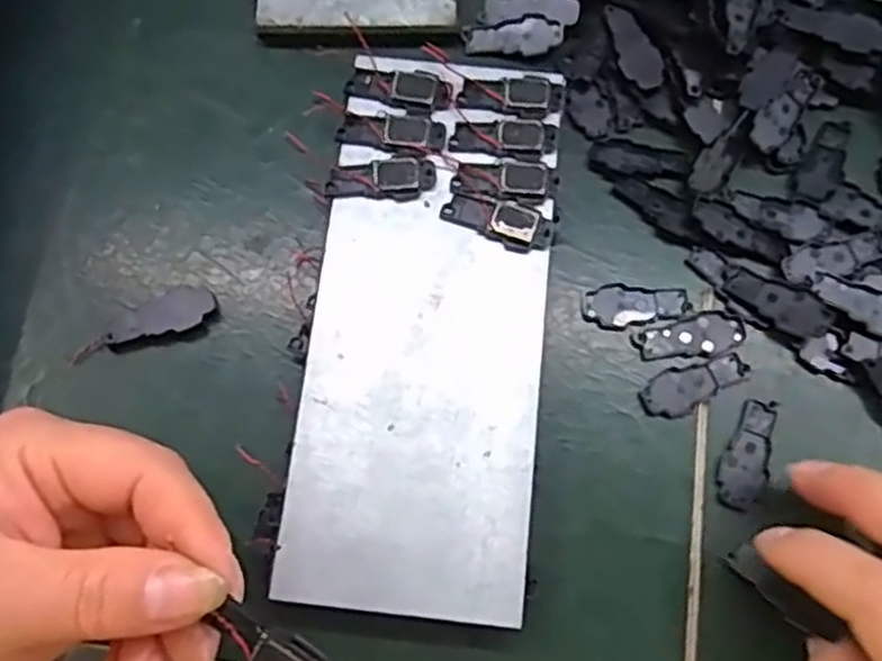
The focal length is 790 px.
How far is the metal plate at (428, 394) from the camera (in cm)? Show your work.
Endpoints: (454, 109), (396, 614)
Actual size ≈ 17.9 cm
Apparent size = √((454 - 396)² + (614 - 109)²) = 508 px
Depth = focal length · actual size / apparent size = 790 · 17.9 / 508 = 27.8 cm
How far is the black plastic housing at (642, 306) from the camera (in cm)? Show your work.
Endpoints: (581, 312), (687, 294)
Actual size ≈ 3.9 cm
Apparent size = √((687 - 581)² + (312 - 294)²) = 108 px
Depth = focal length · actual size / apparent size = 790 · 3.9 / 108 = 28.5 cm
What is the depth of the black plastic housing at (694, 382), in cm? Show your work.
Endpoints: (643, 410), (748, 365)
Actual size ≈ 4.0 cm
Apparent size = √((748 - 643)² + (410 - 365)²) = 114 px
Depth = focal length · actual size / apparent size = 790 · 4.0 / 114 = 27.7 cm
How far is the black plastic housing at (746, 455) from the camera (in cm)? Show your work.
Endpoints: (753, 399), (738, 511)
Actual size ≈ 3.9 cm
Apparent size = √((753 - 738)² + (511 - 399)²) = 113 px
Depth = focal length · actual size / apparent size = 790 · 3.9 / 113 = 27.3 cm
